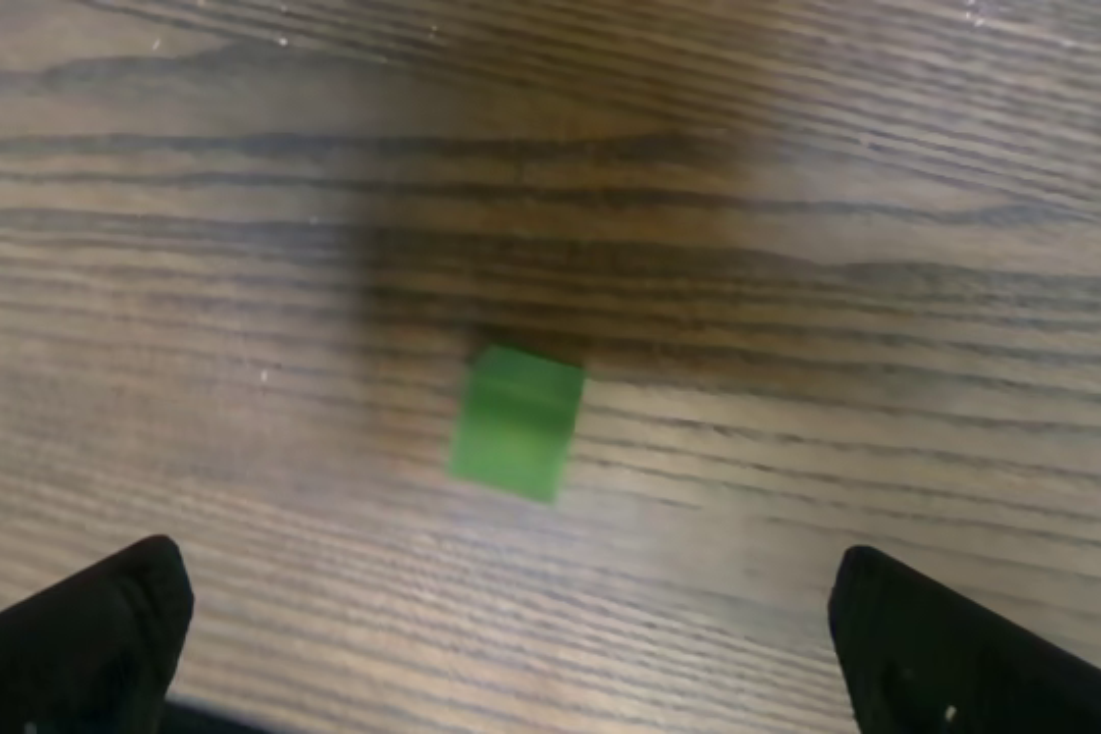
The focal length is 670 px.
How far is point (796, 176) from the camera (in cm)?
14.8
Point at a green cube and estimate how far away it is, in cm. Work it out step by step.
Location: (518, 425)
Opposite edges: (461, 407), (572, 434)
Size in pixels = √((572 − 461)² + (434 − 407)²) = 114 px
Actual size ≈ 2.5 cm
Depth = focal length × actual size / size in pixels = 670 × 2.5 / 114 = 14.7 cm
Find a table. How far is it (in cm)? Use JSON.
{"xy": [877, 243], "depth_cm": 14.9}
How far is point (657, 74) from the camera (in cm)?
14.6
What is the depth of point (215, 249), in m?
0.175
